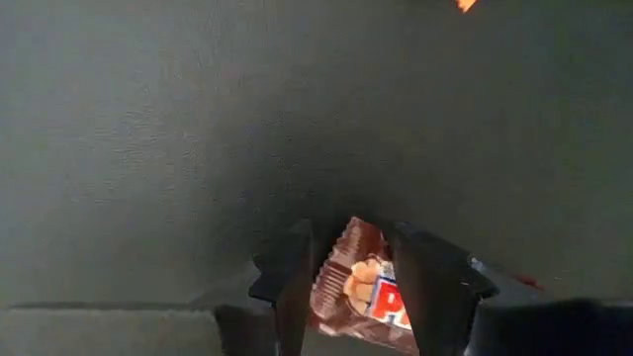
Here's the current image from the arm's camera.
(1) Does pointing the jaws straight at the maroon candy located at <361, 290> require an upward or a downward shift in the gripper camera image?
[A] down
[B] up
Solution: A
